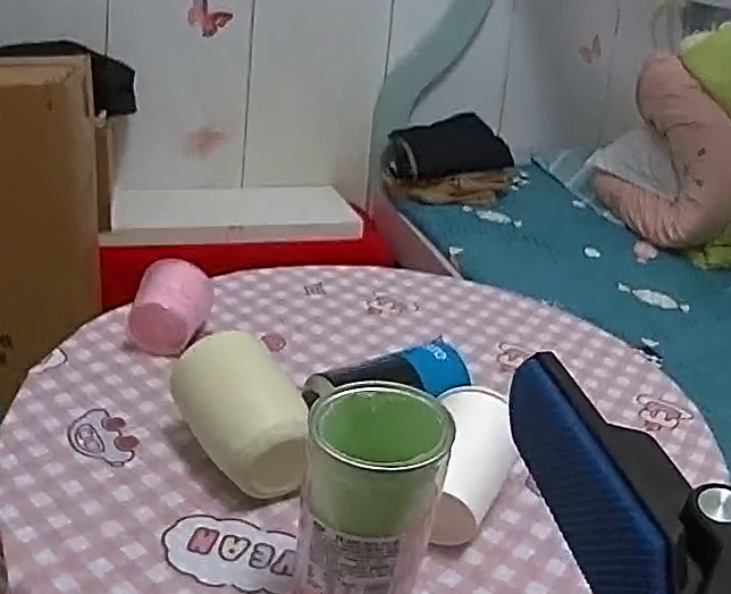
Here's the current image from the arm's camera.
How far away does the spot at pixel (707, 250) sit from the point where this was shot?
~1.55m
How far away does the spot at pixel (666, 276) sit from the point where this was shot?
~1.49m
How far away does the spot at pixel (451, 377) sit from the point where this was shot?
~0.49m
